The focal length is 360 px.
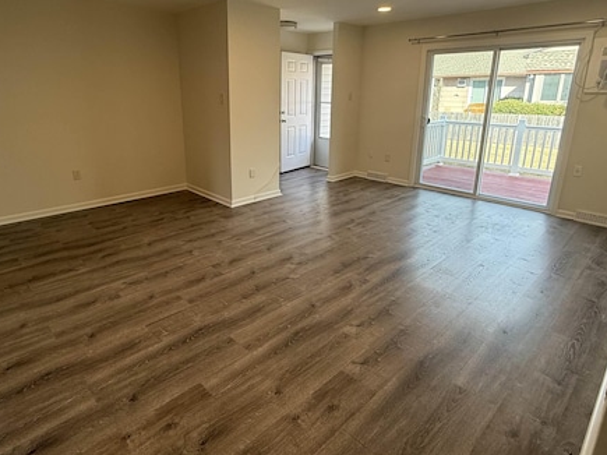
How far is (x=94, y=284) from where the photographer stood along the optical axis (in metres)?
2.71

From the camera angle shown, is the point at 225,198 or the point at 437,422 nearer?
the point at 437,422

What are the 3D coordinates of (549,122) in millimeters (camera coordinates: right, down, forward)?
(3439, -1516, 5219)

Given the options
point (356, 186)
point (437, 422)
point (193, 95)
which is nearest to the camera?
point (437, 422)

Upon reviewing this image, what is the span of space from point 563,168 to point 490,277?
85.0 inches

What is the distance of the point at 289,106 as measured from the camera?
5.93m

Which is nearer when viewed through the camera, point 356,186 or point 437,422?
point 437,422

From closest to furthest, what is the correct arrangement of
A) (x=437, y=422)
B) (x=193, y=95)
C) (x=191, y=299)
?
(x=437, y=422) → (x=191, y=299) → (x=193, y=95)

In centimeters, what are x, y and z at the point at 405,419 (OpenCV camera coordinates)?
(45, 85, 178)

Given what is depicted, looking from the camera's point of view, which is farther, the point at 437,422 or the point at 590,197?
the point at 590,197

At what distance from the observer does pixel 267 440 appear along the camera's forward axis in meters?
1.64

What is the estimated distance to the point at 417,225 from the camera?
403 centimetres

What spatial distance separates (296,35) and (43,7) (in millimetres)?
3784

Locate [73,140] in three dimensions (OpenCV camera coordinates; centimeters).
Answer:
(-264, -101, 393)

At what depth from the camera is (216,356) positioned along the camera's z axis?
2.08 metres

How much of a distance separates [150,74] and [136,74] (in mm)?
175

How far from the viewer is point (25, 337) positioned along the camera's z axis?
2.16 meters

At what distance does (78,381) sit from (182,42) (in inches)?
159

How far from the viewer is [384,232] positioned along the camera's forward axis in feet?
12.5

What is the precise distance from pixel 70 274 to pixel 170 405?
1.68 m

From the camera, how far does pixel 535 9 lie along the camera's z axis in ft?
12.9

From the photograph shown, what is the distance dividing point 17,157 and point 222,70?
7.75 ft

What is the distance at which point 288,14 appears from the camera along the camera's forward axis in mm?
4519
